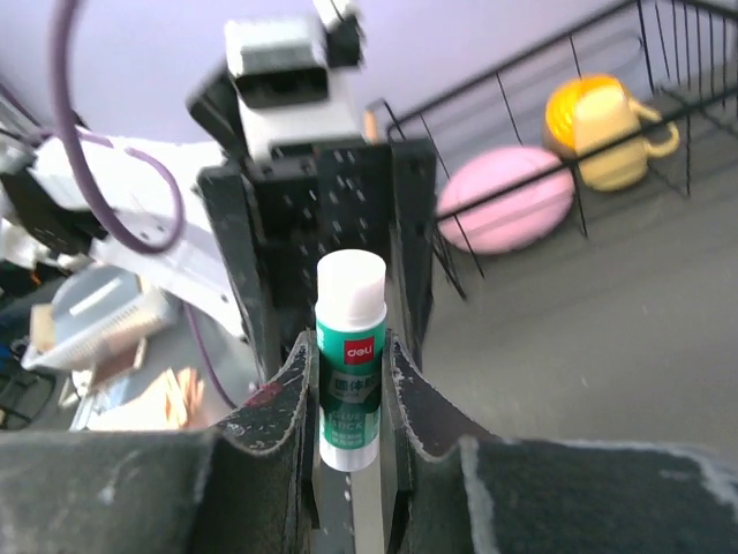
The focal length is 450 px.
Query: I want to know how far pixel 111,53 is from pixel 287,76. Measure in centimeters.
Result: About 60cm
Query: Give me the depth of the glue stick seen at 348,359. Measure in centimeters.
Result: About 12cm
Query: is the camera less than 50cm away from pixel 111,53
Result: No
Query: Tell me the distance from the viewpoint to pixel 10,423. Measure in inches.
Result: About 91in
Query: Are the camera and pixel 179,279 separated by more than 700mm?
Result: No
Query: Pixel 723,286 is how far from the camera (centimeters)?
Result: About 47cm
